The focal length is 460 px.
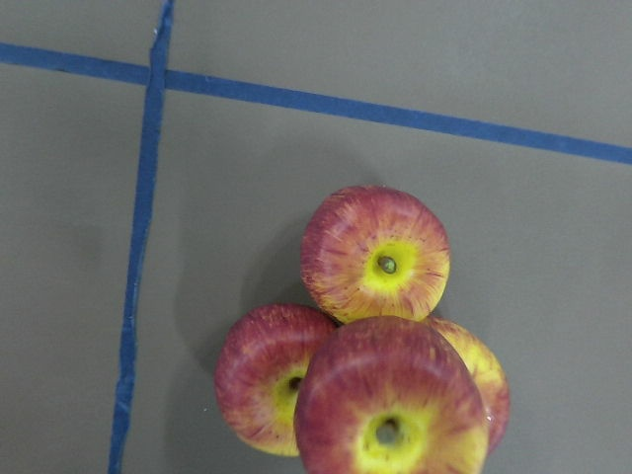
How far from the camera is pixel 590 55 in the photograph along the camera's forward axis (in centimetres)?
28.4

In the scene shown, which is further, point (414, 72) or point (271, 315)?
point (414, 72)

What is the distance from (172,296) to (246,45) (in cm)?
14.8

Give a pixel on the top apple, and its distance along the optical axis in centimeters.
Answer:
[388,411], 18.2 centimeters

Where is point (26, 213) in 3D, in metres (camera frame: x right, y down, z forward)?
(-0.160, -0.014, 0.252)

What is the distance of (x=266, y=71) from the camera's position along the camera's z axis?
25.9 cm

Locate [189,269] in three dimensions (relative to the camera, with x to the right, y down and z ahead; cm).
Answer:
(-7.3, 1.7, 26.5)

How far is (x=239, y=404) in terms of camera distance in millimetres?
228

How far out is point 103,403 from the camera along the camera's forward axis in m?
0.267

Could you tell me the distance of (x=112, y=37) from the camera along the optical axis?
0.816 ft

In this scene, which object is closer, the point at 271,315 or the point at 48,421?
the point at 271,315

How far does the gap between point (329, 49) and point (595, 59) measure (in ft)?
0.552

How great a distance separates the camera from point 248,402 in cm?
22.6

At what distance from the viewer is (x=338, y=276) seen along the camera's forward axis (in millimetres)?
215

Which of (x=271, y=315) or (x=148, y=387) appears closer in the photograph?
(x=271, y=315)

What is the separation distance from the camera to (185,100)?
25.6 centimetres

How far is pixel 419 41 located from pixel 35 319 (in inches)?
10.71

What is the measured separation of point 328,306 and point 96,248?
138 mm
